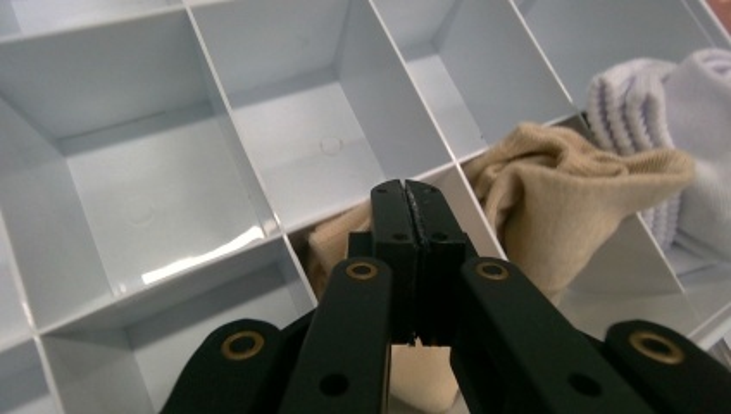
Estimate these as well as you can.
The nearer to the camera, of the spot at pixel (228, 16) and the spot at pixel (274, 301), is the spot at pixel (228, 16).
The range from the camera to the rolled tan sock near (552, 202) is 11.3 cm.
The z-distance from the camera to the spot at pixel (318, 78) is 18.2 cm.
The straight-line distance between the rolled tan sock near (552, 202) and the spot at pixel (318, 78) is 12.2 cm.
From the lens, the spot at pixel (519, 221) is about 12.8 cm away.
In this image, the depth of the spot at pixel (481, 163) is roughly 12.8 cm.
